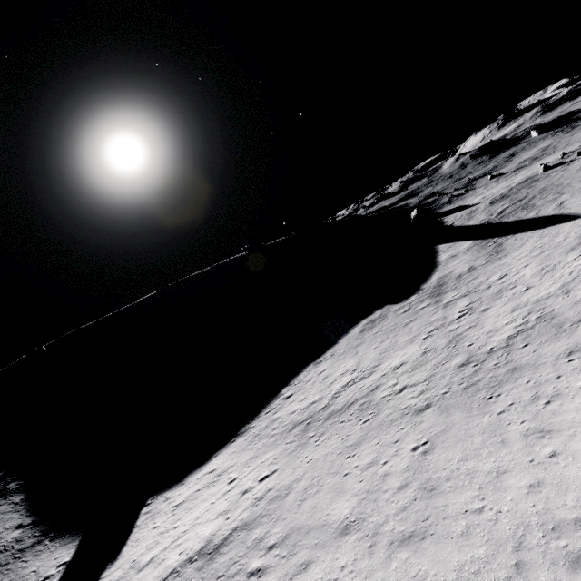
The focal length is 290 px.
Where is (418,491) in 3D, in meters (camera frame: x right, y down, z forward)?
(4.54, 7.15, 10.34)

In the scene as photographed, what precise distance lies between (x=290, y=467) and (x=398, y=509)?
7.86 meters

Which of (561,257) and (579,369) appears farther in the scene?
(561,257)

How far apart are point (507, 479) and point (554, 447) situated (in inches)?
73.2

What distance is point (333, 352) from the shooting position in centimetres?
3002

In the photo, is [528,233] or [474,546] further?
[528,233]

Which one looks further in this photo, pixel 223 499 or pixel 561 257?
pixel 561 257

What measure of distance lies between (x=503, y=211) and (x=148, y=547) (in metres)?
53.1

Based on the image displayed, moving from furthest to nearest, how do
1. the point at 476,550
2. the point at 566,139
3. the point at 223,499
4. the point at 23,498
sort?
the point at 566,139 > the point at 23,498 > the point at 223,499 > the point at 476,550

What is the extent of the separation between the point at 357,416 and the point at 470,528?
9094 mm

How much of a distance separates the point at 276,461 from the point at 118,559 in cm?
1174

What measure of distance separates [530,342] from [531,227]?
24.2 m

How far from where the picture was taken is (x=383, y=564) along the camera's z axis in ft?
28.6

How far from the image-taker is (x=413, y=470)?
37.1 ft

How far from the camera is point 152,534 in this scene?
18844 mm

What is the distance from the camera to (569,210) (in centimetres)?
2977

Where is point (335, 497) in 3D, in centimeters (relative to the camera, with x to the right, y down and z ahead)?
(191, 880, 1238)

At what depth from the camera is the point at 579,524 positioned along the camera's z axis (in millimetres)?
7094

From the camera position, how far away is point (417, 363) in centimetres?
1908

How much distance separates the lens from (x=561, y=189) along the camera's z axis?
35625 mm

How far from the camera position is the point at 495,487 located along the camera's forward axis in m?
8.98

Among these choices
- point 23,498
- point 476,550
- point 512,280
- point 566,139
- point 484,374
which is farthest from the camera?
point 566,139

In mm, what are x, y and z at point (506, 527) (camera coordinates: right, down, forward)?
(5824, 6413, 7848)
